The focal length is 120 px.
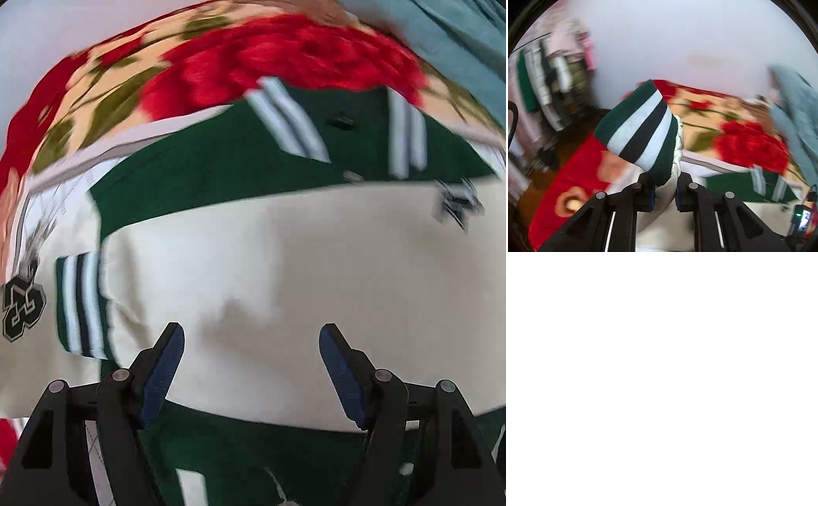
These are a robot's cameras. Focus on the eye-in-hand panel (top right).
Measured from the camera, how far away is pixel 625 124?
6.3cm

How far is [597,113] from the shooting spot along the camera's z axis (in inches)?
66.47

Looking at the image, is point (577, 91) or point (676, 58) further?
point (577, 91)

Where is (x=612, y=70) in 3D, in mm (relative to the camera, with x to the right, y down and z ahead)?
(-551, -613, 1114)

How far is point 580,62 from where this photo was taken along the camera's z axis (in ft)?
3.204

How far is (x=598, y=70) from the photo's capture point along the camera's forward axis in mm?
1163

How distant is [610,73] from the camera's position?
114.6 centimetres

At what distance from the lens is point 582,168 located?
33.8cm

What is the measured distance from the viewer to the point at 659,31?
0.720 m

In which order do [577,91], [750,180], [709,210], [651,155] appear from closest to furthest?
[709,210], [651,155], [750,180], [577,91]

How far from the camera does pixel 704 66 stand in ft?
2.554

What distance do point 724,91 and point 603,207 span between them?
97.9 cm

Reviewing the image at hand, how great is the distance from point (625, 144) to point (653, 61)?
3.351ft

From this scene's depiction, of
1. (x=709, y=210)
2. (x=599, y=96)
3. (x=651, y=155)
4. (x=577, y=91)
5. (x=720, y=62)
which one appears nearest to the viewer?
(x=709, y=210)

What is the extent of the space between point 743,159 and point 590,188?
0.559 m

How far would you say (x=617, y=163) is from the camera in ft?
1.220

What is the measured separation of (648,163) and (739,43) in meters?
0.940

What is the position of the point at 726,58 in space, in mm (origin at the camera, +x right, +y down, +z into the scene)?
(449, -493, 664)

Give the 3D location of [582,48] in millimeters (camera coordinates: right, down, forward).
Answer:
(-911, -890, 903)

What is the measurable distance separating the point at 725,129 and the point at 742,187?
28.7cm

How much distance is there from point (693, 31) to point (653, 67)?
459mm
